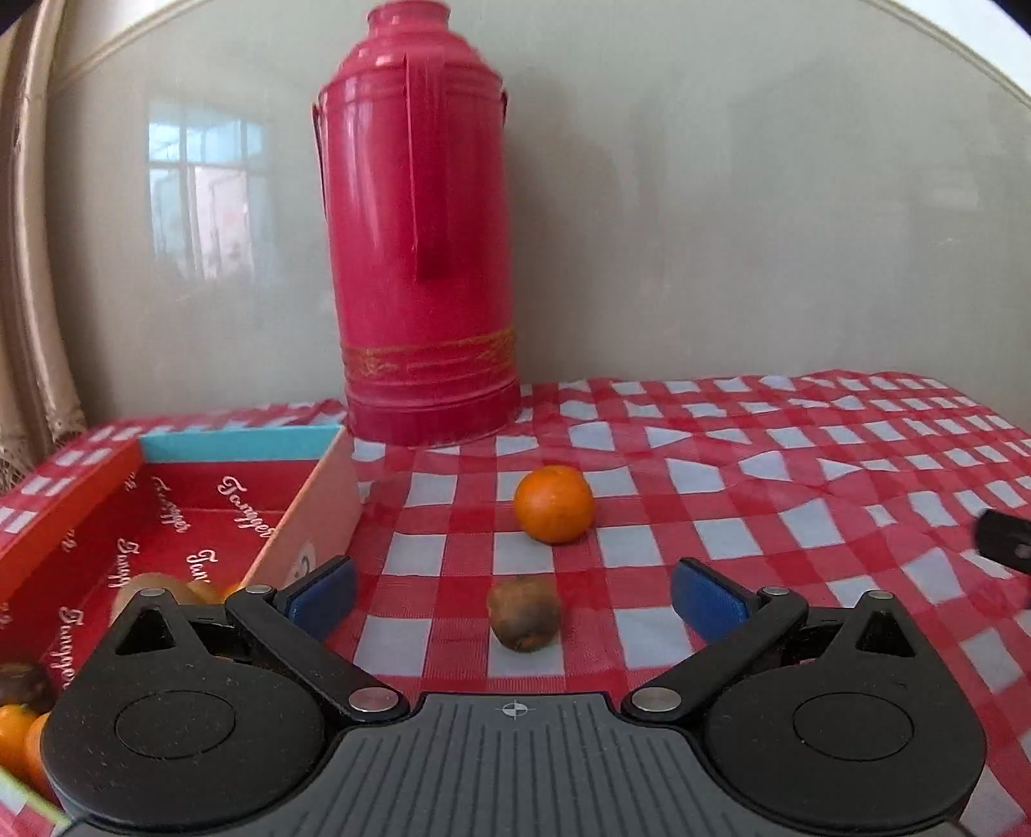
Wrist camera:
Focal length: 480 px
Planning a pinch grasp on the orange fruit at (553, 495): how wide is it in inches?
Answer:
approximately 1.6 in
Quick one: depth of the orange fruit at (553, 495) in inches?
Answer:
approximately 9.3 in
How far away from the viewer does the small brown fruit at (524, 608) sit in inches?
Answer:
approximately 6.8 in
